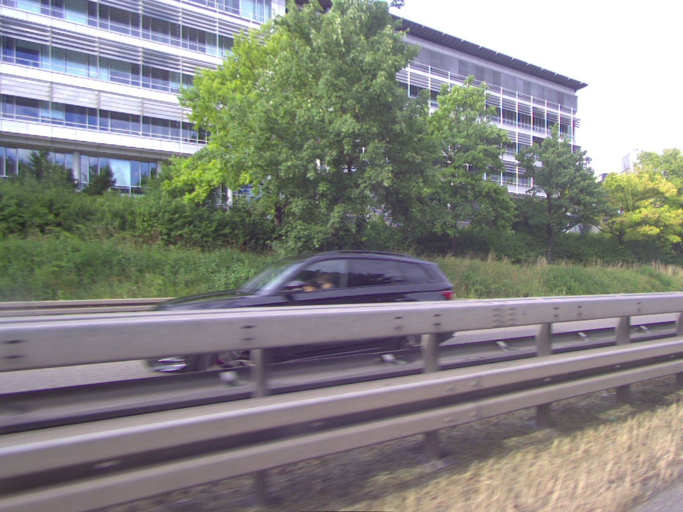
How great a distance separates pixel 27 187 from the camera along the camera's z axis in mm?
18203

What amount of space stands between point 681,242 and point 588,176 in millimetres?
21563

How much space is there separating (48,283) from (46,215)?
12.5 meters

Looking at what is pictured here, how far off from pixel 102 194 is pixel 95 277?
8.37 m

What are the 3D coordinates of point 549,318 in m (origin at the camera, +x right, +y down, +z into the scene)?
(1.77, 0.51, 3.53)

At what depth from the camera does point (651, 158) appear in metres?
44.3

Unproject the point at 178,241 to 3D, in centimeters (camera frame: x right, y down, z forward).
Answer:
(-782, -69, 2042)

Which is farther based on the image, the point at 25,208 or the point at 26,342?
the point at 25,208

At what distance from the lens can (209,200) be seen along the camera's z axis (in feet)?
80.1

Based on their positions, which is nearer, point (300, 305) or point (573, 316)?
point (300, 305)

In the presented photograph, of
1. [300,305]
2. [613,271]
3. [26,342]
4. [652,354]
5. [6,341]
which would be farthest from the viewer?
[613,271]

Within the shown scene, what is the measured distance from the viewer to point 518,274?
2324 centimetres

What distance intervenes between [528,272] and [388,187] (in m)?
10.9

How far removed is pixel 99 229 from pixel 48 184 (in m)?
3.16

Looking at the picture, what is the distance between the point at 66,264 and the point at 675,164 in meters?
52.4

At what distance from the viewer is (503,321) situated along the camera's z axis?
10.7 feet

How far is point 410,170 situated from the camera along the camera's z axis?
1600 cm

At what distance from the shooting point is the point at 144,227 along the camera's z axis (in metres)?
19.9

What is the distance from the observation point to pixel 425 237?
2977 cm

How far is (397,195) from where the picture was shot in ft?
57.9

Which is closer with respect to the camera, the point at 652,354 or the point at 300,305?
the point at 300,305

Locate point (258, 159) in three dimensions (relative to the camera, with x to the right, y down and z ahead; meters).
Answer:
(-2.85, -3.18, 14.46)

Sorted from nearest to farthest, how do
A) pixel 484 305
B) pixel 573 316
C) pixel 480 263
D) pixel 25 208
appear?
pixel 484 305
pixel 573 316
pixel 25 208
pixel 480 263
